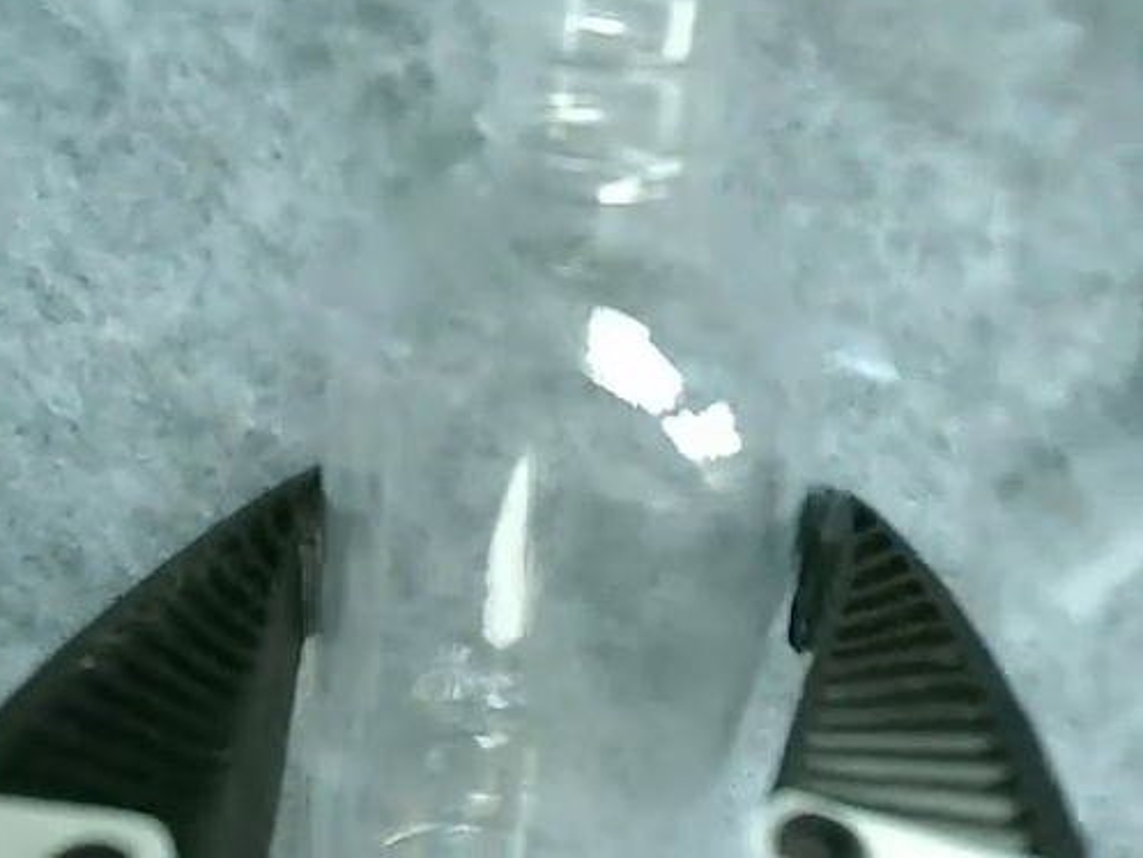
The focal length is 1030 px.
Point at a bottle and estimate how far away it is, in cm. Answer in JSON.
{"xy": [557, 587], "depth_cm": 11.8}
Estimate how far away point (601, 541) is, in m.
0.12
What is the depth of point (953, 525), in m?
0.12
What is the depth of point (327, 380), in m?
0.11
